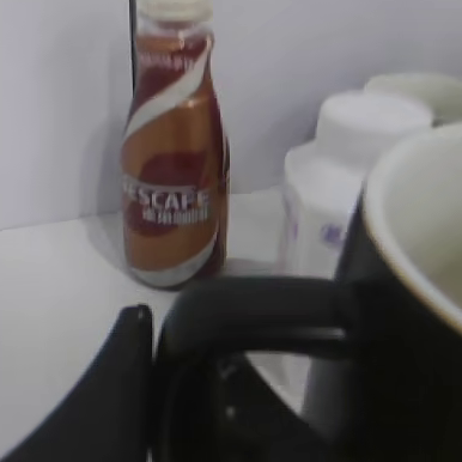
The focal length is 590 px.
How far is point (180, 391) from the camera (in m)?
0.095
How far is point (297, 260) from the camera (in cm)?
23.1
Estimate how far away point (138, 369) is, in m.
0.092
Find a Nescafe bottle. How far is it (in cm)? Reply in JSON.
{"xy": [175, 154], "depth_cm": 27.7}
